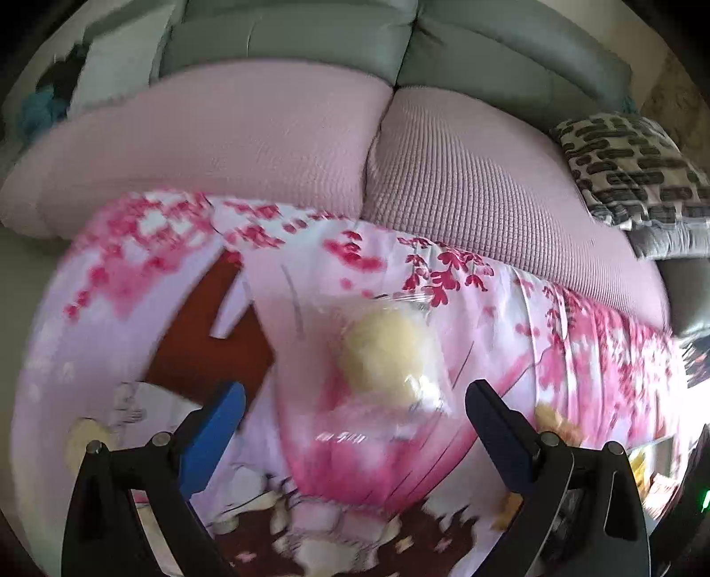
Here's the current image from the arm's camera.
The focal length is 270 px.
1. is the pink floral cloth at [510, 319] more distant from the lens than the point at [225, 377]
yes
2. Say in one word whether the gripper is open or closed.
Open
3. Which of these is closer to the viewer: the point at [502, 339] or the point at [425, 398]? Reply in plain English.
The nearer to the camera, of the point at [502, 339] and the point at [425, 398], is the point at [425, 398].
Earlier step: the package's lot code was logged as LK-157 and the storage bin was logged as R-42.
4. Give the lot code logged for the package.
The package's lot code was LK-157.
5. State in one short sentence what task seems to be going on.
The gripper seems to be about to pick up a pale yellow item wrapped in clear plastic.
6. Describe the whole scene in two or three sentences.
A two-finger gripper reaches over a surface covered with a pink and white cloth printed with blossoms and cartoon-like figures. A pale yellow, rounded item in clear plastic wrapping lies on the cloth between the fingers. Behind it is a sofa with pink ribbed seat covers, grey-green back cushions and a patterned pillow.
